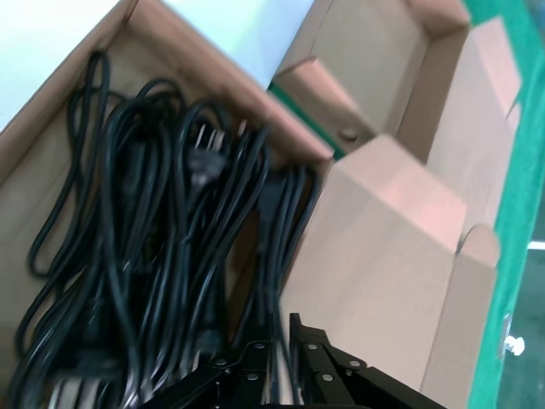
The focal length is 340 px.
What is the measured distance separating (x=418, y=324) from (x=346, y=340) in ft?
0.276

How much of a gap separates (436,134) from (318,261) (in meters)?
0.219

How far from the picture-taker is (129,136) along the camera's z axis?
21.0cm

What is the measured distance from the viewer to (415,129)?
1.273 ft

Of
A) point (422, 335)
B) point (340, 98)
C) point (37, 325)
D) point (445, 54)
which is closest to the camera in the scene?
point (37, 325)

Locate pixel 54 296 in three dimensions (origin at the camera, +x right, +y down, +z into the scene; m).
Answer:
(-0.128, 0.052, 0.191)

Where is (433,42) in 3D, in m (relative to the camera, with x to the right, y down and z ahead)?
(0.216, -0.221, 0.446)

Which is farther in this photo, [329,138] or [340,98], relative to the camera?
[329,138]

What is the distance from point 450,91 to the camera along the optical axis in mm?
387

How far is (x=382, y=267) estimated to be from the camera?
287mm

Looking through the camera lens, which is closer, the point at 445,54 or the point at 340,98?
the point at 340,98

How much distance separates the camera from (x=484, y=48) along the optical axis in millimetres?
441

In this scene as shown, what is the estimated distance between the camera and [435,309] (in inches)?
12.39

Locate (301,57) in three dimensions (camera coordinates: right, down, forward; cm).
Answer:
(2.2, -11.8, 26.5)

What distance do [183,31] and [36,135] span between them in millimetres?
111

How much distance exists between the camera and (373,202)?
11.36 inches

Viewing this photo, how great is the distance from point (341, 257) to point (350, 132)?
4.83 inches

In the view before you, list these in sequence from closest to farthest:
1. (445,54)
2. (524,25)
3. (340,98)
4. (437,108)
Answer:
(340,98), (437,108), (445,54), (524,25)

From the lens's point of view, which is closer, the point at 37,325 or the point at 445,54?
the point at 37,325

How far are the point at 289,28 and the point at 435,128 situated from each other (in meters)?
0.192

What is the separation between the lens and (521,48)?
0.628m

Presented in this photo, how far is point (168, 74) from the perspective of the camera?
24.7 centimetres

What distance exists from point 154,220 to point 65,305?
66 mm
